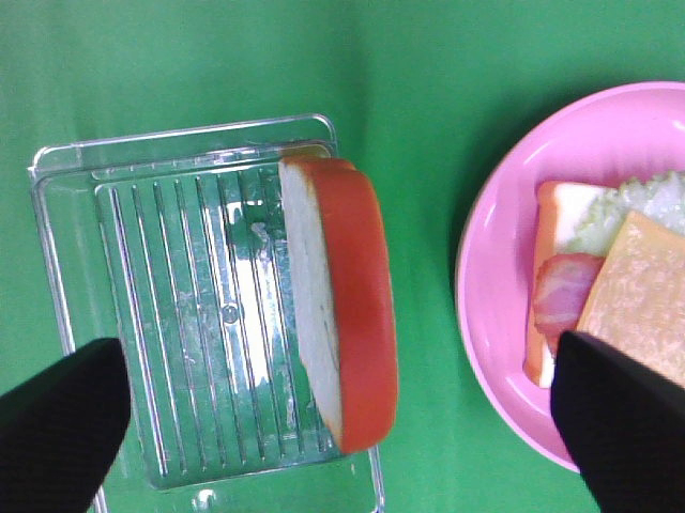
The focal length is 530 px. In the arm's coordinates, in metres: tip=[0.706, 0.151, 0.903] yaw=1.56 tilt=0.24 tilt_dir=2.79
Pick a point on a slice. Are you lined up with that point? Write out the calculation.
Slice: at (334, 221)
Going straight down, the gripper lands at: (328, 323)
Error right in the image ≈ 0.002 m
Error up in the image ≈ 0.030 m
Image right, in the arm's axes = (cos(yaw), sin(yaw)) = (cos(1.56), sin(1.56)) = (0.011, 1.000)
Image up, in the arm's axes = (-sin(yaw), cos(yaw)) = (-1.000, 0.011)
Move = error right × image right + error up × image up = 0.002 × (0.011, 1.000) + 0.030 × (-1.000, 0.011) = (-0.030, 0.002) m
Target = tip + move = (0.706, 0.151) + (-0.030, 0.002) = (0.676, 0.153) m
Length of the move = √((-0.030)² + 0.002²) = 0.030 m
Lined up (within 0.02 m)? 0.030 ≥ 0.02, so no
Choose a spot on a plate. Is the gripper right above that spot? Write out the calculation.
Plate: at (622, 133)
Going straight down, the gripper lands at: (328, 323)
Error right in the image ≈ 0.168 m
Error up in the image ≈ 0.065 m
Image right, in the arm's axes = (cos(yaw), sin(yaw)) = (cos(1.56), sin(1.56)) = (0.011, 1.000)
Image up, in the arm's axes = (-sin(yaw), cos(yaw)) = (-1.000, 0.011)
Move = error right × image right + error up × image up = 0.168 × (0.011, 1.000) + 0.065 × (-1.000, 0.011) = (-0.063, 0.169) m
Target = tip + move = (0.706, 0.151) + (-0.063, 0.169) = (0.643, 0.320) m
Length of the move = √((-0.063)² + 0.169²) = 0.180 m
Lined up (within 0.02 m)? 0.180 ≥ 0.02, so no
